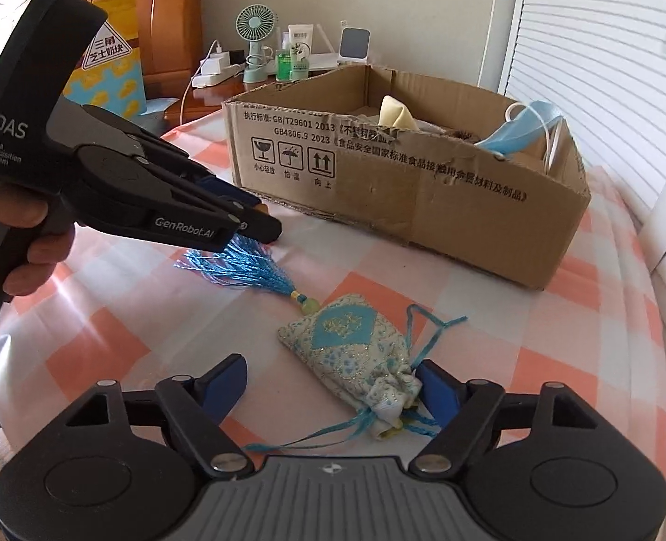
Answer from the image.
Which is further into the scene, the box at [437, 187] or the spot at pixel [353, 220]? the spot at pixel [353, 220]
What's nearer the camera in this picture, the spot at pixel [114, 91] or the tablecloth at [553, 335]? the tablecloth at [553, 335]
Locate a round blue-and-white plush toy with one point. not in this picture
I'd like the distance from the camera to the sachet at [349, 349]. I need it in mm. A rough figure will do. 149mm
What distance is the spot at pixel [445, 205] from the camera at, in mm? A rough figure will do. 193mm
